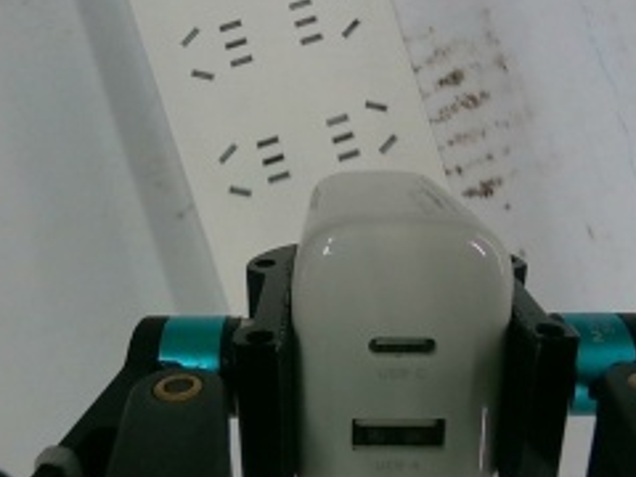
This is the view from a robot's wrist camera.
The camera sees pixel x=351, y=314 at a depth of 8.0 cm.
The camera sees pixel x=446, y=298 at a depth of 7.9 cm.
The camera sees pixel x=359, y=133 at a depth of 20.0 cm.
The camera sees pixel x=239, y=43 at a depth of 20.0 cm.
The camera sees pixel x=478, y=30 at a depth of 23.1 cm.
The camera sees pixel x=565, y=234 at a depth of 23.1 cm.
